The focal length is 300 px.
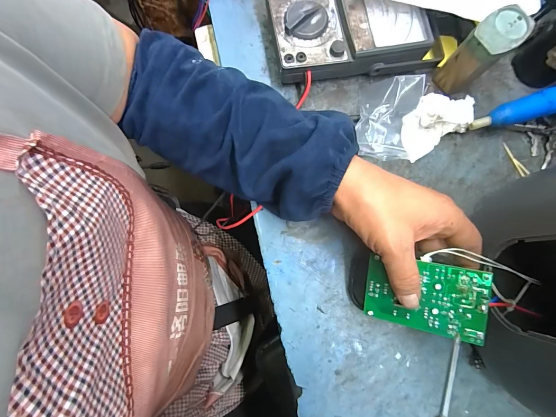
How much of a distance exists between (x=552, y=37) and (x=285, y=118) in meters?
0.305

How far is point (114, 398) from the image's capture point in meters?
0.214

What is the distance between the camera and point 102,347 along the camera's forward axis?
8.66 inches

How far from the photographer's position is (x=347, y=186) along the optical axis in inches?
9.58

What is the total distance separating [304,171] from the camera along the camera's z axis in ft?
0.786

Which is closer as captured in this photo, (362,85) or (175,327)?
(175,327)

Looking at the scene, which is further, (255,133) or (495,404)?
(495,404)

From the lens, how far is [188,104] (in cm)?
27.1

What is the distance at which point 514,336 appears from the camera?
224mm

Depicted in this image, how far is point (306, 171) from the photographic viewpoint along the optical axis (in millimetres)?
239

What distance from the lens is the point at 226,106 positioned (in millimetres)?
260

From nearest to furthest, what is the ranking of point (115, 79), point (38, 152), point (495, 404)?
point (38, 152) → point (115, 79) → point (495, 404)

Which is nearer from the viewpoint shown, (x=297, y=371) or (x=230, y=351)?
(x=297, y=371)

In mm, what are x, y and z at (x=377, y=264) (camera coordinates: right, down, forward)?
(93, 53, 279)

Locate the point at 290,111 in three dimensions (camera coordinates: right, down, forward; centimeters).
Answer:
(1.1, -9.0, 27.7)

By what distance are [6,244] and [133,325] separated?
11.8 centimetres

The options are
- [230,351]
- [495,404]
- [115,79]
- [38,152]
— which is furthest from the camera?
[230,351]

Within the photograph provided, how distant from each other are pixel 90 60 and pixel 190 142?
0.098m

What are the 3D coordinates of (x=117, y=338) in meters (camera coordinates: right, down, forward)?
(-0.128, 0.103, 0.238)

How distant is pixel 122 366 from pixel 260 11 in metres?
0.406

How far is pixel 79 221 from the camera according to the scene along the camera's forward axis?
0.191 meters

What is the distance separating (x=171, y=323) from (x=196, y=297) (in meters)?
0.057

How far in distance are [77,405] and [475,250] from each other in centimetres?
31.5
